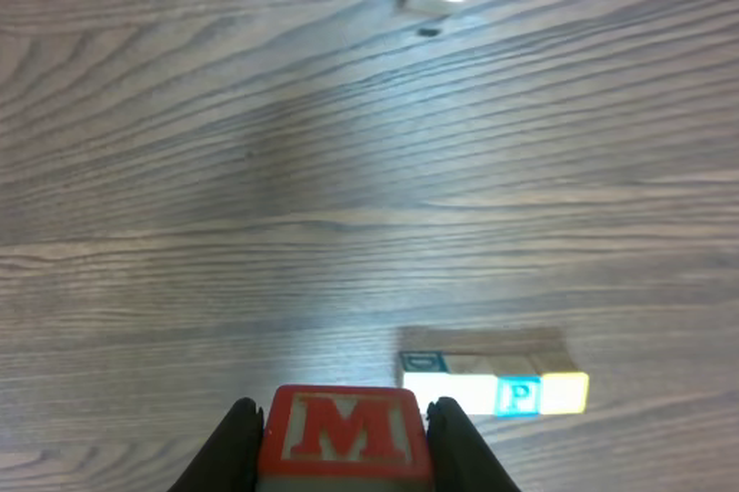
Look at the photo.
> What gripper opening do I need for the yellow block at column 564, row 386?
3.1 cm.
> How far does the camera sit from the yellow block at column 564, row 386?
30.7 cm.
